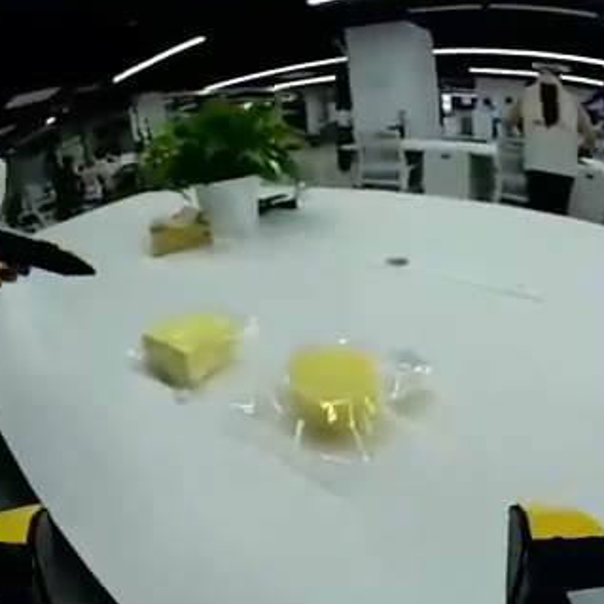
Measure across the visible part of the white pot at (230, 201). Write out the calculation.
True size ≈ 12.0 cm
Edges: (203, 214), (255, 205)
Size in the image = √((255 − 203)² + (214 − 205)²) = 53 px
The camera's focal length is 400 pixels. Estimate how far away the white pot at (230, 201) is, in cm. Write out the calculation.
Distance from the camera = focal length × true size ÷ size in the image = 400 × 12.0 ÷ 53 = 90.6 cm
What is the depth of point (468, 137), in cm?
441.0
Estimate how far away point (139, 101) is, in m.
4.64
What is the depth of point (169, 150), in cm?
80.6
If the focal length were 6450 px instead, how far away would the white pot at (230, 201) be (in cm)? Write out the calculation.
Distance from the camera = focal length × true size ÷ size in the image = 6450 × 12.0 ÷ 53 = 1460.4 cm
